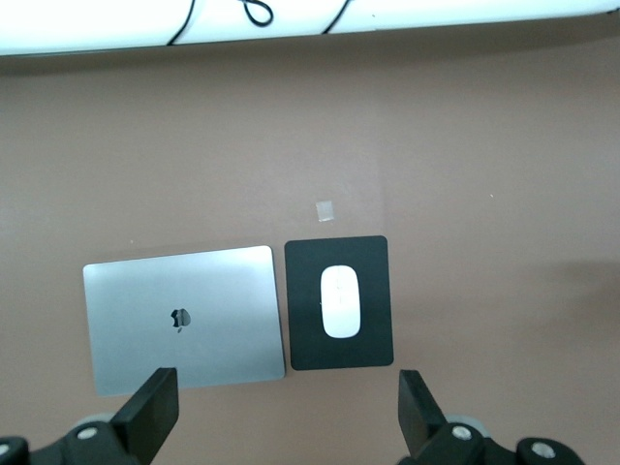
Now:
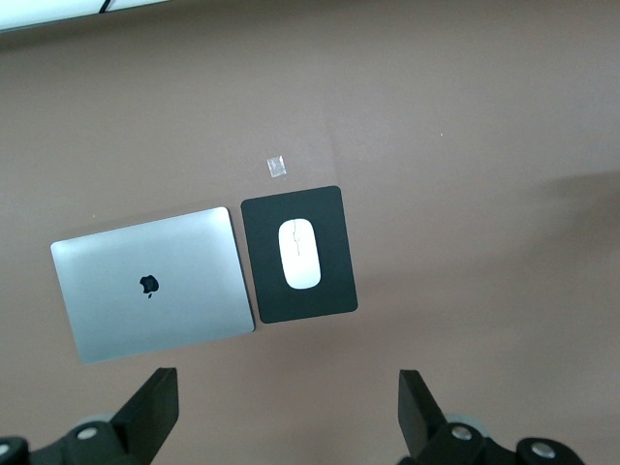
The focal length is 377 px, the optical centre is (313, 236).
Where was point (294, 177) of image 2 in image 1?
[341, 223]
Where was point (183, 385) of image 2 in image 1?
[202, 428]
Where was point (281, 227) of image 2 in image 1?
[324, 272]
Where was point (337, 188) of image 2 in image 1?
[384, 238]
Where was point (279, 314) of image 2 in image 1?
[312, 362]
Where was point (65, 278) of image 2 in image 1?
[93, 303]
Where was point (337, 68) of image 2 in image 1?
[395, 121]
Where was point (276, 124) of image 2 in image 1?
[329, 169]
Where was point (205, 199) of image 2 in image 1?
[249, 235]
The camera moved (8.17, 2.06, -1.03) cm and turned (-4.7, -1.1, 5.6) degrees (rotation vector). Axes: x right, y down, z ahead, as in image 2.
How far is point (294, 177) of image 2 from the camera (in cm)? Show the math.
In image 1: (341, 223)
Lens distortion: small
Corrected for the turn = (341, 223) rotated by (4.7, 1.1, -5.6) degrees = (346, 189)
Disparity in x = 346 - 294 = 52 px
Pixels from centre = 346 - 313 = 33 px
Depth = (focal length × move right - pixels from centre × move ahead) / disparity = (377 × 8.17 - 33 × (-1.03)) / 52 = (3080.09 - (-33.99)) / 52 = 3114.08 / 52 = 59.9 cm
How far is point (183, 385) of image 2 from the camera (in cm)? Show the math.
In image 1: (202, 428)
Lens distortion: small
Corrected for the turn = (202, 428) rotated by (4.7, 1.1, -5.6) degrees = (231, 399)
Disparity in x = 231 - 183 = 48 px
Pixels from centre = 231 - 313 = -82 px
Depth = (focal length × move right - pixels from centre × move ahead) / disparity = (377 × 8.17 - (-82) × (-1.03)) / 48 = (3080.09 - 84.46) / 48 = 2995.63 / 48 = 62.4 cm
